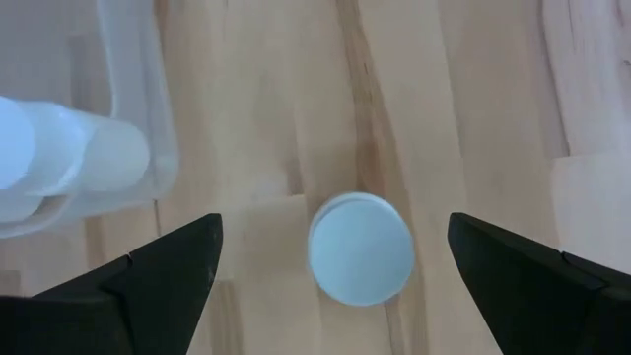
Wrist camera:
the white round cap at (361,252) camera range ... 11 centimetres
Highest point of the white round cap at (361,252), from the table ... 7 centimetres
